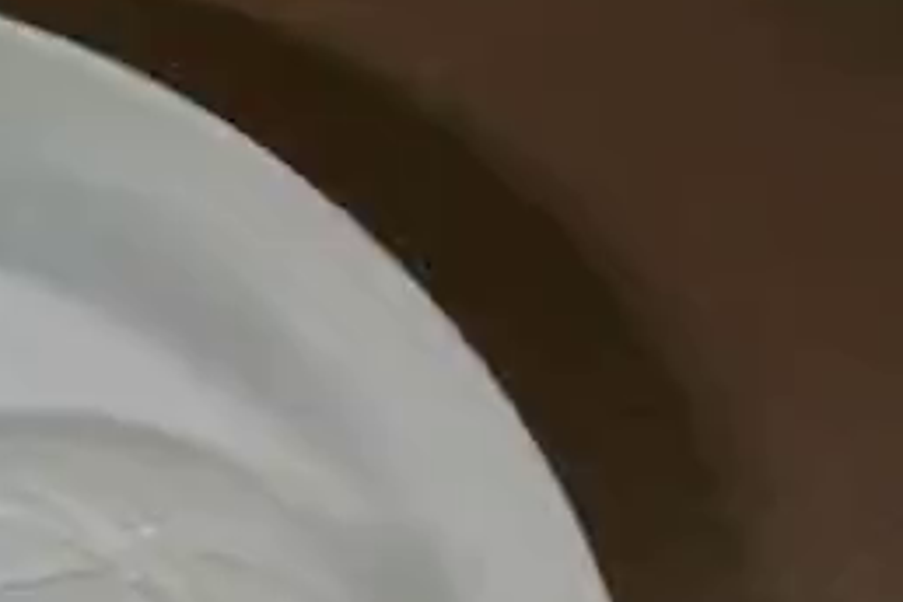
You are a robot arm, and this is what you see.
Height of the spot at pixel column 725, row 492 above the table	0 cm.
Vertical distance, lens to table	15 cm.
